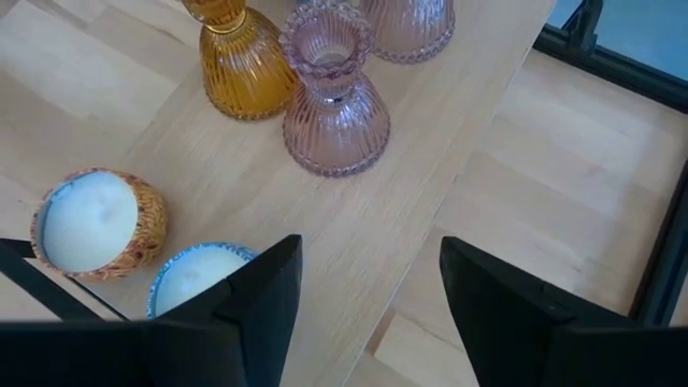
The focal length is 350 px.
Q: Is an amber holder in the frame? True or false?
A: True
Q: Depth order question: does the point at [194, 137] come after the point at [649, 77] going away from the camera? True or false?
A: False
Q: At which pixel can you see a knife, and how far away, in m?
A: Knife not visible
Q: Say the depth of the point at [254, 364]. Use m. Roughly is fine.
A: 0.06 m
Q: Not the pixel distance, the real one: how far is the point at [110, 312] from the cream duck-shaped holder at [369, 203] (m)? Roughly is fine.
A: Cream duck-shaped holder not found
